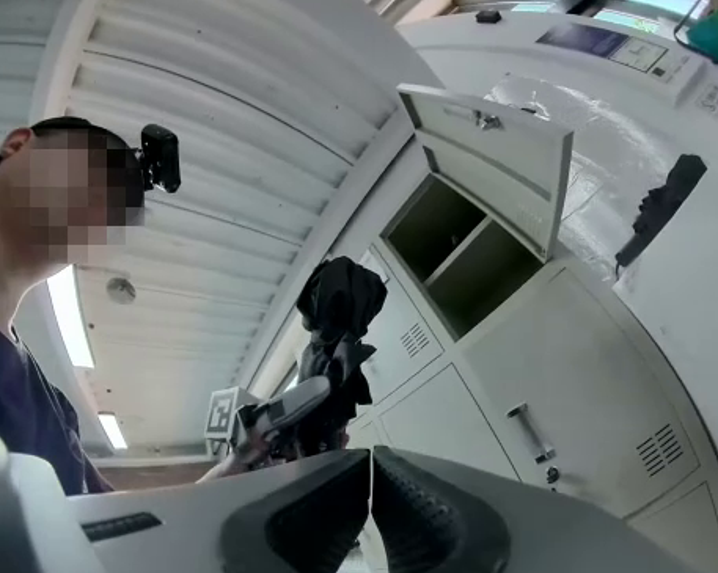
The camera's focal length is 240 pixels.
Operator: Could you figure out which of point (293,228) and point (341,303) is farther away? Tell me briefly.
Robot: Point (293,228) sits farther back.
Operator: Depth comparison between point (178,459) and point (442,212): which is farther? Tell me briefly.
Robot: Point (178,459).
Operator: what is distance of point (263,273) to the camera
Tell me briefly.
Robot: Maybe 6.3 feet.
Operator: Quick one: depth of point (294,233)? Tell me briefly.
Robot: Roughly 5.9 feet from the viewpoint.
Operator: Judging from the image, how far is point (341,303) from point (293,228)? Tell me briefly.
Robot: 5.4 feet or so.
